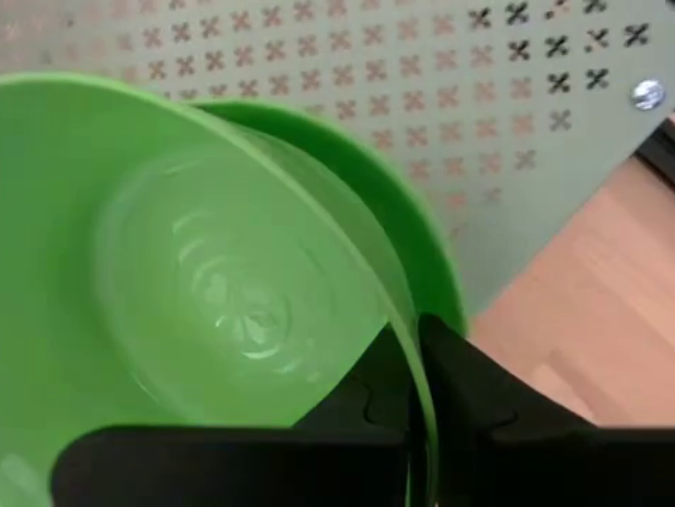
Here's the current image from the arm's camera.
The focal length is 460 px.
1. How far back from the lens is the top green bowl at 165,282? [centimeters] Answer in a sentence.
The camera is separated from the top green bowl at 165,282 by 13.8 centimeters.
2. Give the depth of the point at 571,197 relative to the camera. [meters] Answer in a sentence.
The estimated depth of the point at 571,197 from the camera is 0.141 meters.
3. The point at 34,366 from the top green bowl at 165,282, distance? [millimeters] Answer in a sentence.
In the real scene, the point at 34,366 and the top green bowl at 165,282 are separated by 41 millimeters, point to point.
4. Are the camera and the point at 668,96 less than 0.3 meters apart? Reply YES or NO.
YES
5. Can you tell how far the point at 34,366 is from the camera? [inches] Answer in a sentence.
The distance between the lens and the point at 34,366 is 5.2 inches.
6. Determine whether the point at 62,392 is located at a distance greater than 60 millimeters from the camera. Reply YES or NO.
YES
